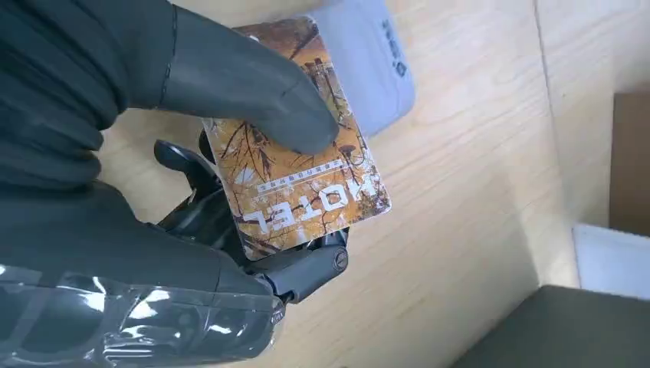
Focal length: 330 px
<question>How far is the sensor seen at x=369, y=64 from me, looking through this camera?</question>
<answer>215 millimetres.</answer>
<question>What's the camera depth reading for the orange hotel card seen at x=306, y=172?</question>
<answer>124 millimetres.</answer>
<question>Q: distance between the sensor seen at x=369, y=64 and pixel x=298, y=231?</question>
<answer>139 millimetres.</answer>
<question>Given pixel x=107, y=158 and pixel x=459, y=48, return the one closer to the camera.</question>
<answer>Pixel x=107, y=158.</answer>
